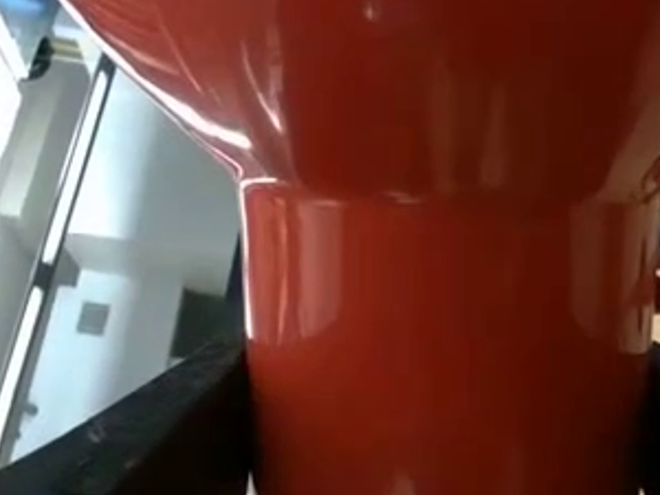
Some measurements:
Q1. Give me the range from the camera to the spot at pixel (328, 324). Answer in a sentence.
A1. The z-distance from the camera to the spot at pixel (328, 324) is 8.2 cm.

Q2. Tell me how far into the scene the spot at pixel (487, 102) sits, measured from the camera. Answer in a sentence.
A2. Judging by eye, the spot at pixel (487, 102) is 6.5 cm from the camera.

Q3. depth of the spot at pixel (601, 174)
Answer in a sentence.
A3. Measured from the camera, the spot at pixel (601, 174) is 7.2 cm away.

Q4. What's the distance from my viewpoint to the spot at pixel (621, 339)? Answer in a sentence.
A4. Seen from the camera, the spot at pixel (621, 339) lies at a depth of 8.3 cm.

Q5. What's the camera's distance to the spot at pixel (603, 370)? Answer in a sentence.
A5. The distance between the lens and the spot at pixel (603, 370) is 8.2 cm.

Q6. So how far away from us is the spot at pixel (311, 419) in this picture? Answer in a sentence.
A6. The spot at pixel (311, 419) lies at roughly 8.6 cm from the camera.

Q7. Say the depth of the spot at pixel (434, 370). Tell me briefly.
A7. The depth of the spot at pixel (434, 370) is 7.8 cm.

